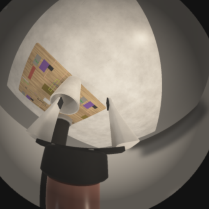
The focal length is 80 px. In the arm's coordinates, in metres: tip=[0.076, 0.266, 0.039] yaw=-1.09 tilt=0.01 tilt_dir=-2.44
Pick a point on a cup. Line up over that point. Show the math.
Cup: at (71, 91)
Going straight down, the gripper lands at: (88, 75)
Error right in the picture: about -0.026 m
Error up in the picture: about 0.006 m (measured in the arm's xy plane; from this camera angle, the point appears below the landing spot)
Picture right, in the arm's axes = (cos(yaw), sin(yaw)) = (cos(-1.09), sin(-1.09)) = (0.462, -0.887)
Picture up, in the arm's axes = (-sin(yaw), cos(yaw)) = (0.887, 0.462)
Move = error right * picture right + error up * picture up = -0.026 * (0.462, -0.887) + 0.006 * (0.887, 0.462) = (-0.007, 0.026) m
Target = tip + move = (0.076, 0.266) + (-0.007, 0.026) = (0.069, 0.292) m
Length of the move = sqrt((-0.007)^2 + 0.026^2) = 0.027 m
Already lined up (within 0.02 m)? 0.027 >= 0.02, so no
